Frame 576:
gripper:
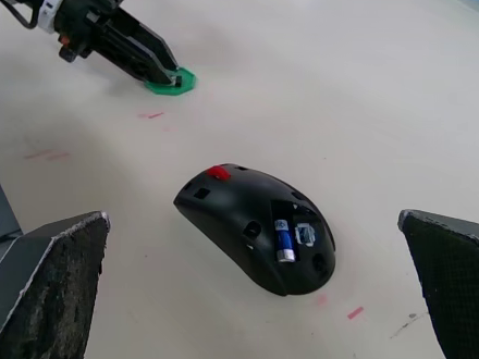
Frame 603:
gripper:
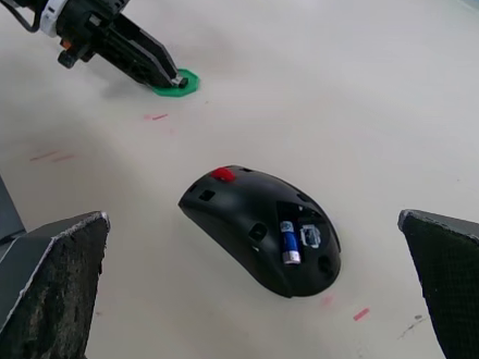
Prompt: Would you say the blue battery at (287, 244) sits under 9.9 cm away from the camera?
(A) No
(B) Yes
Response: (A)

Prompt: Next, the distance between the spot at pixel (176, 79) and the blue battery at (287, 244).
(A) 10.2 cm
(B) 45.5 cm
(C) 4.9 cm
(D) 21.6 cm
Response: (D)

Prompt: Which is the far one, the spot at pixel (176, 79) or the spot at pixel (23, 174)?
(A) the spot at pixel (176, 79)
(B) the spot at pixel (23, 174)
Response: (A)

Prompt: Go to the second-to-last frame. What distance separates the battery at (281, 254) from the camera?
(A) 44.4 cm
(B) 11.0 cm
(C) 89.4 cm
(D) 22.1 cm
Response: (D)

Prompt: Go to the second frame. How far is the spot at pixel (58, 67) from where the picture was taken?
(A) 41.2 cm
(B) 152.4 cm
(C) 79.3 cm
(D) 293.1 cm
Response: (A)

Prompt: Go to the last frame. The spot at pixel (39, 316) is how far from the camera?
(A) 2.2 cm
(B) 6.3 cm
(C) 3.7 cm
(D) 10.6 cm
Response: (B)

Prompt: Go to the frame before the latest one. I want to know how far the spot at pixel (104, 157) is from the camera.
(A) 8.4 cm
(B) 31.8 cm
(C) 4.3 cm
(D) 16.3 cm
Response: (B)

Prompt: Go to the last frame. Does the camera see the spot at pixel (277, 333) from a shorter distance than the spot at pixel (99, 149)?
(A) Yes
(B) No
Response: (A)

